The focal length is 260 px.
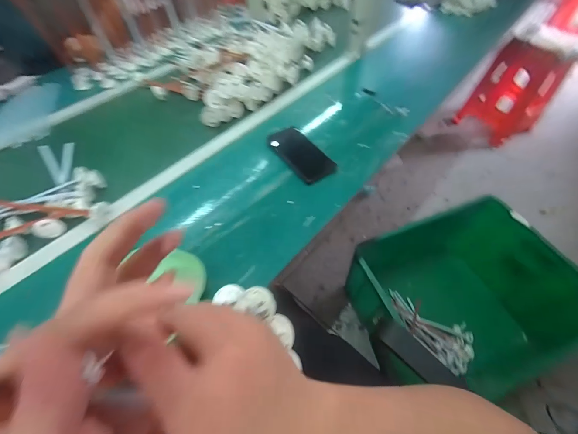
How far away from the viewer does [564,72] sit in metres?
1.48

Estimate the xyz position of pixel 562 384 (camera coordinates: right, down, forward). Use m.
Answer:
(0.939, 0.575, 0.886)

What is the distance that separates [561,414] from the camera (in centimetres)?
91.9

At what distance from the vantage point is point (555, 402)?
914 millimetres

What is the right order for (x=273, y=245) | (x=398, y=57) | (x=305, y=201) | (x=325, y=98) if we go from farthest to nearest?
(x=398, y=57)
(x=325, y=98)
(x=305, y=201)
(x=273, y=245)

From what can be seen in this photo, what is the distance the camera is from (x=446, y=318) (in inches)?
47.37

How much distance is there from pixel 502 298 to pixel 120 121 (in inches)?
57.26

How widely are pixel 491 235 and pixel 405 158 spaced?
76.6 centimetres

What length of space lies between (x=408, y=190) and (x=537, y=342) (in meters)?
0.84

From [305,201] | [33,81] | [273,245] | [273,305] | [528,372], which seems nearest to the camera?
[273,305]

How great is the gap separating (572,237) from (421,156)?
0.80 m

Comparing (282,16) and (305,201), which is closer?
(305,201)

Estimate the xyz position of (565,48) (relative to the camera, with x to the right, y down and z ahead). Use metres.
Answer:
(1.545, -0.941, 1.441)

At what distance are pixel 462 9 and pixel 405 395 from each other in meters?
1.39

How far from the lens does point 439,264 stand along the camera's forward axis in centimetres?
122.3

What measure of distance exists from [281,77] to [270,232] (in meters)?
0.47

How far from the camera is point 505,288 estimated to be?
100.1 cm

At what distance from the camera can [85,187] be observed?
50.9 centimetres

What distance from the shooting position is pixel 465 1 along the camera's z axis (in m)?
1.01

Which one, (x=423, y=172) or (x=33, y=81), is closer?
(x=33, y=81)

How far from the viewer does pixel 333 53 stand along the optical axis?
0.96m

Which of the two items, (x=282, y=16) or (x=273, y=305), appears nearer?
(x=273, y=305)

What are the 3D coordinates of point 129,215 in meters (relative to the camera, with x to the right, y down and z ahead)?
(-0.092, -0.001, 0.149)
